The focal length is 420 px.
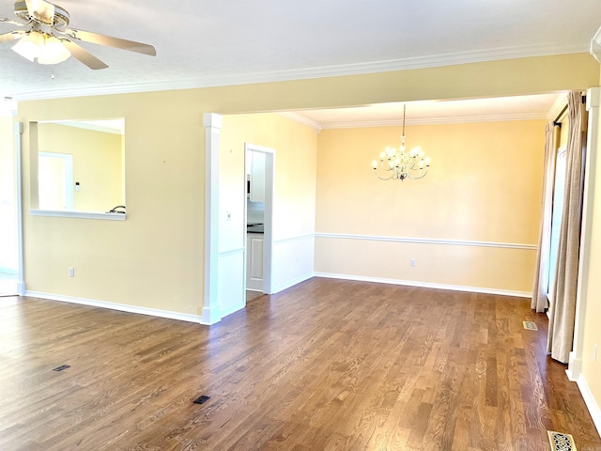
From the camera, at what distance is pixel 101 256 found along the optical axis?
517cm

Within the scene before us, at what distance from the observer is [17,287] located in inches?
227

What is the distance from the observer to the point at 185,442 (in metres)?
2.44

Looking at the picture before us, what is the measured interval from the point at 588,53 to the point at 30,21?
3.75 metres

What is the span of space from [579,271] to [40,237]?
605cm

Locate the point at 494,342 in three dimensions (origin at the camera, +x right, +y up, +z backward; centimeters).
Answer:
(195, -117, -421)

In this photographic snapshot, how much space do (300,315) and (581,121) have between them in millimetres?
3453

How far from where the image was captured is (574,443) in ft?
8.14

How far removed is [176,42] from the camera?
3.30 metres

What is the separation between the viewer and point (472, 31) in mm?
2922

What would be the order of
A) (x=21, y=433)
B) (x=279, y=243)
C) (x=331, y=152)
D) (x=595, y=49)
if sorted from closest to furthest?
(x=21, y=433) → (x=595, y=49) → (x=279, y=243) → (x=331, y=152)

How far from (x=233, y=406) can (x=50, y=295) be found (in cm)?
393

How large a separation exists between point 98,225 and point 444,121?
5169 mm

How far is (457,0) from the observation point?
96.5 inches

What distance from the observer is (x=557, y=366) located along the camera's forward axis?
3.60 meters

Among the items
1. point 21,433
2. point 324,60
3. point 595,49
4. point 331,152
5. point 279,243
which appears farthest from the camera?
point 331,152

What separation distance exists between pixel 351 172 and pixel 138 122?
11.9 ft

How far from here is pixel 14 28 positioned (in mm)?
3080

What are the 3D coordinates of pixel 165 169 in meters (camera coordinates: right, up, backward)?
(-1.52, 0.63, -4.73)

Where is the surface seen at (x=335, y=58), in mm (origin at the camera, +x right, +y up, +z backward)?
(300, 1419, -3570)

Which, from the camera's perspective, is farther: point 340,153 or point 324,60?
point 340,153

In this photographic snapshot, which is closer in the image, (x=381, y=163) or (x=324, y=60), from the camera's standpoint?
(x=324, y=60)

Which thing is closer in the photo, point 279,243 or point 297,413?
point 297,413
